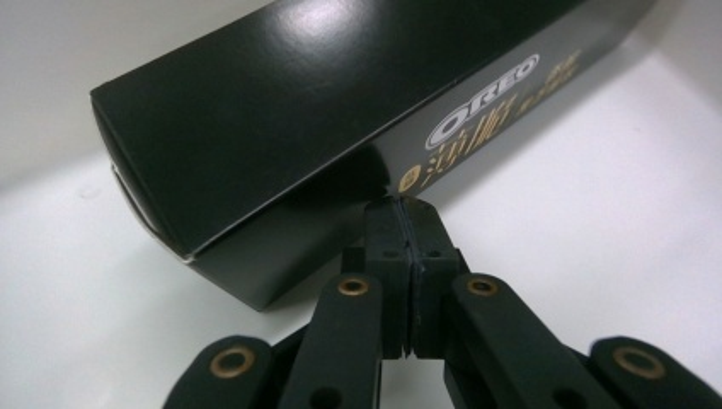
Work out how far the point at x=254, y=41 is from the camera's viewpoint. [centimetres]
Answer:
7.6 cm
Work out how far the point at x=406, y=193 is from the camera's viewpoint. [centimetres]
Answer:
10.7 cm
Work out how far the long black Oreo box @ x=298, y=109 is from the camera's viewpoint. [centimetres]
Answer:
7.1 cm
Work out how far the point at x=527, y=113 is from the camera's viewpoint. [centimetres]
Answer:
14.4 cm
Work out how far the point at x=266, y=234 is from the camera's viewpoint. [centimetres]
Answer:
7.0 cm
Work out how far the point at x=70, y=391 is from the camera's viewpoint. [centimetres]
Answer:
10.5 cm
